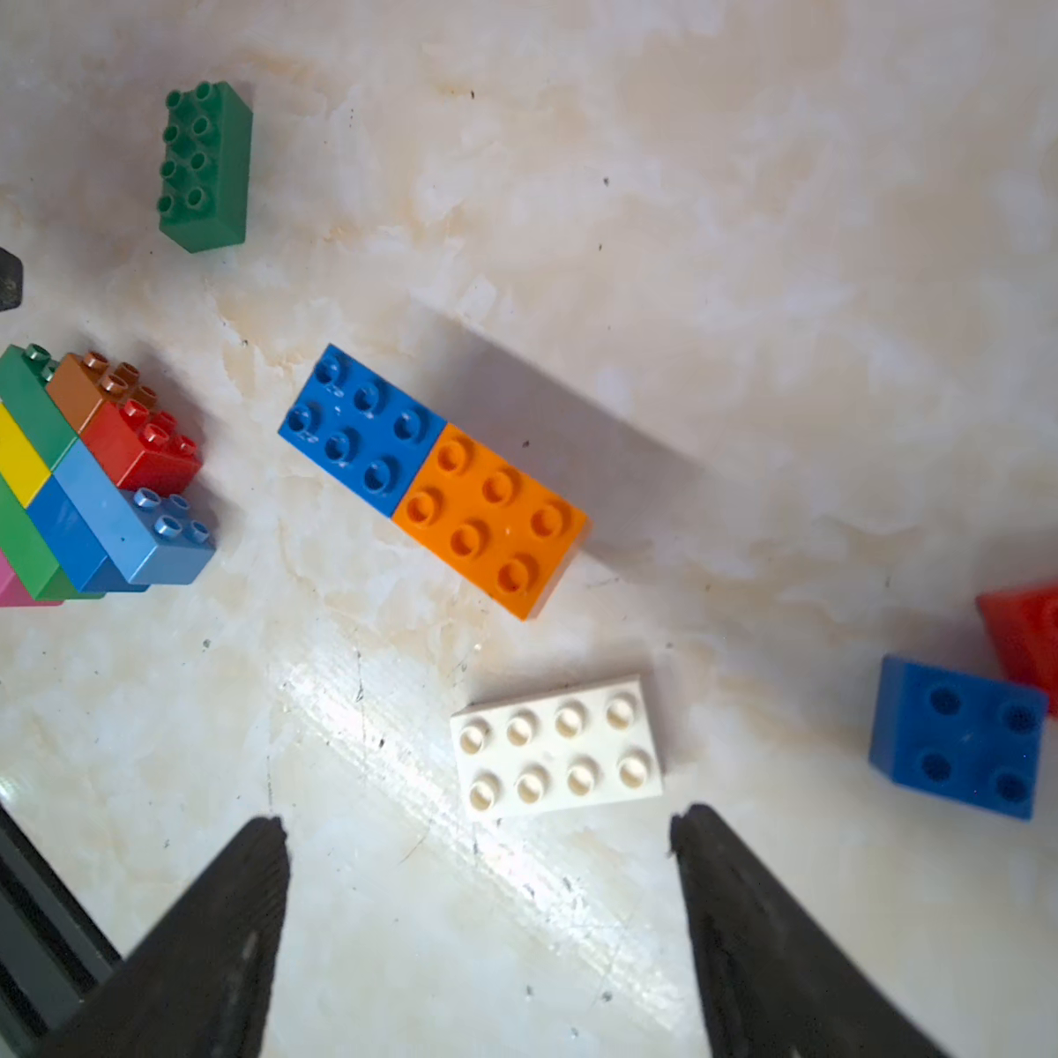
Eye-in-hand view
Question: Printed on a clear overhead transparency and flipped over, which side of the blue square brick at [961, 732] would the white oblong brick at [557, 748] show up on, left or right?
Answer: right

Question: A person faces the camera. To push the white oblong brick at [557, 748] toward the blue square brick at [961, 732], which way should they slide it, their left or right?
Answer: left

